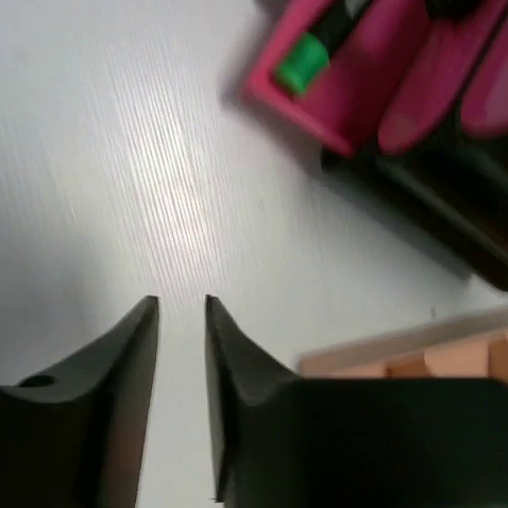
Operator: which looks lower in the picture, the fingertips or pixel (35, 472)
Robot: Pixel (35, 472).
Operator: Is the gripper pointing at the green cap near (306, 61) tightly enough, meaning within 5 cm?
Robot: No.
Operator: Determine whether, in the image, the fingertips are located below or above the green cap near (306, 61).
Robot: Below.
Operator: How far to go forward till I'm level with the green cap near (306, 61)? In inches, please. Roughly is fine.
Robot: 8 in.
